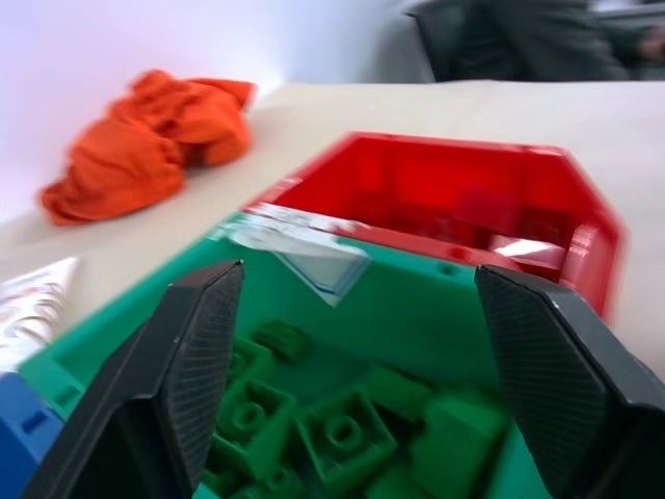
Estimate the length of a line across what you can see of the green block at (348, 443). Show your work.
Real size ≈ 3.5 cm
Edge pixels: (324, 400), (367, 477)
Apparent size = √((367 − 324)² + (477 − 400)²) = 88 px
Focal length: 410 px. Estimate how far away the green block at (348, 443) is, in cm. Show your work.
Distance = focal length × real size ÷ apparent size = 410 × 3.5 ÷ 88 = 16.3 cm
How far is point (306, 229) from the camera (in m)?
0.213
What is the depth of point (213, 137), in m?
0.477
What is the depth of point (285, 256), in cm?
21.6
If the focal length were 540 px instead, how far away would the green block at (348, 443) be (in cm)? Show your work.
Distance = focal length × real size ÷ apparent size = 540 × 3.5 ÷ 88 = 21.5 cm
